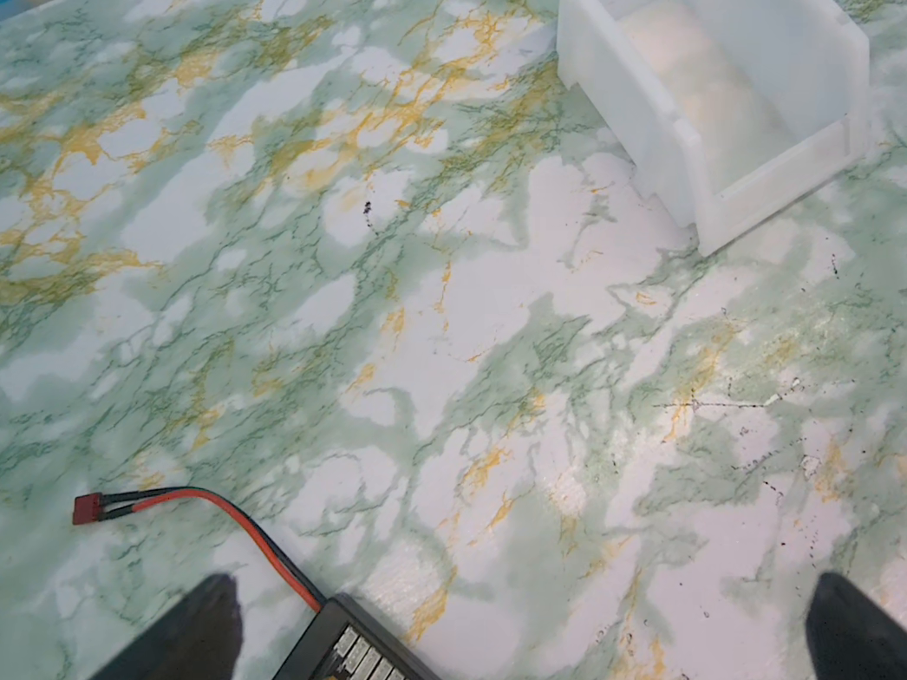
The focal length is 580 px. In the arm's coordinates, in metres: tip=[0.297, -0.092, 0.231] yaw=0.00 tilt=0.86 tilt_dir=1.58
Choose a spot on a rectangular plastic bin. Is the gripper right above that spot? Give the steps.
Rectangular plastic bin: pixel (718, 59)
Going straight down, the gripper lands at: (514, 554)
Gap right in the image ~ 0.139 m
Gap up in the image ~ 0.287 m
Image right, in the arm's axes = (cos(yaw), sin(yaw)) = (cos(0.00), sin(0.00)) = (1.000, 0.000)
Image up, in the arm's axes = (-sin(yaw), cos(yaw)) = (0.000, 1.000)
Move = gap right * image right + gap up * image up = 0.139 * (1.000, 0.000) + 0.287 * (0.000, 1.000) = (0.139, 0.287) m
New position = tip + move = (0.297, -0.092) + (0.139, 0.287) = (0.436, 0.195) m
Distance to move = sqrt(0.139**2 + 0.287**2) = 0.319 m
Lined up (within 0.02 m)? 0.319 >= 0.02, so no
